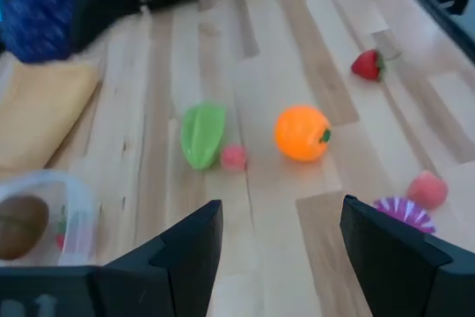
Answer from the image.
Q: What is the projected distance from the fingertips to the red toy strawberry at pixel (367,67) along the approach direction (inches)?
A: 9.6
Q: Describe the move, relative to the hand, that would put the fingertips at the brown kiwi at pixel (10,229). Use inches. Use signs: + is left and up and forward.
A: 9.3, -3.7, 5.0
Q: In this wrist-cam shot, is the red toy strawberry at pixel (367,67) on the left or the right side of the fingers?
A: right
Q: Which direction, up or down in its own view, must the hand go to point right at the red toy strawberry at pixel (367,67)?
A: up
